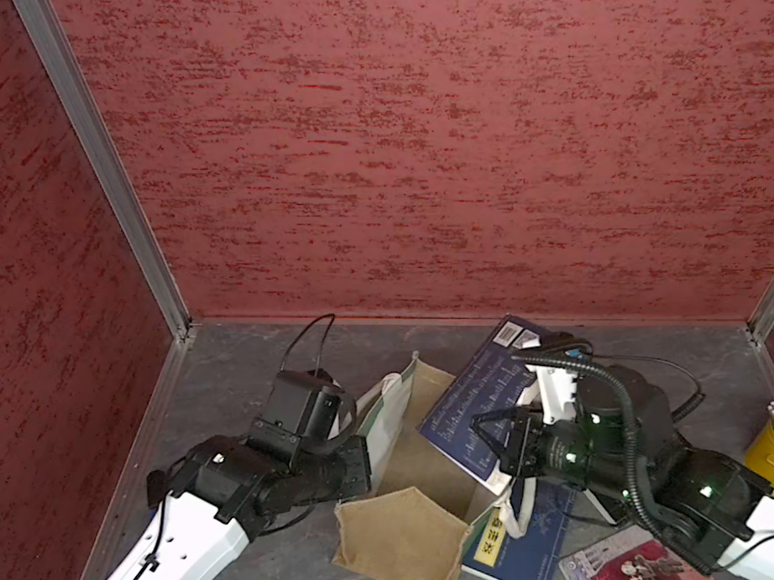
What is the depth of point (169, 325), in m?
1.234
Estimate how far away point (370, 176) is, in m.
1.004
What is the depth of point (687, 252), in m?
1.131
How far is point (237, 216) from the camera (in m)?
1.072
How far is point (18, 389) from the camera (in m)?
0.798
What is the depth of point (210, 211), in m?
1.063
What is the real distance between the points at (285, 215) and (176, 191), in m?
0.182
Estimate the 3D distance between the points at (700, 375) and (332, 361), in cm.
70.2
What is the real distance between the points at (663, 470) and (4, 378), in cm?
79.2
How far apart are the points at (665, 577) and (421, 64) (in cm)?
82.4
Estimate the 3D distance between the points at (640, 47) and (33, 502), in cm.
104.6
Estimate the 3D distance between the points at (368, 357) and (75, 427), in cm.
50.2
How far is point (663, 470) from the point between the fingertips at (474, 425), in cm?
22.3
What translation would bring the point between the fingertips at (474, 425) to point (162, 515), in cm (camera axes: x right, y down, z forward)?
-25.3, 5.5, -21.2
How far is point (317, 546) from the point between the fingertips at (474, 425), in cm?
39.7
